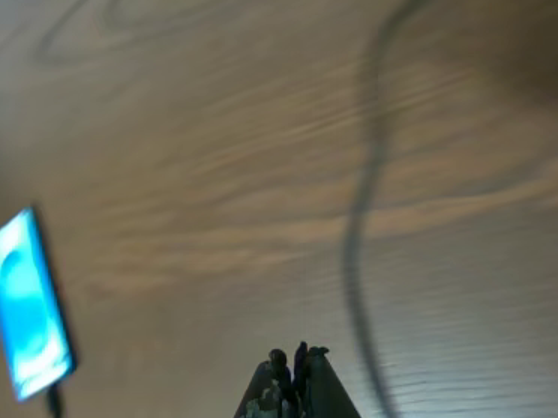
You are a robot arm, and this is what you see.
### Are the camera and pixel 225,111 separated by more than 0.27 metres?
yes

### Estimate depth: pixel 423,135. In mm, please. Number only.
299

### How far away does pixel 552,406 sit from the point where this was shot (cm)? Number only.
25.0

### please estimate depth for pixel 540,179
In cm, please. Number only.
26.8

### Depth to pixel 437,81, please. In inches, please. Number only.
11.8

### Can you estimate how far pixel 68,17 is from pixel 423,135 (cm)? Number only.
35.7

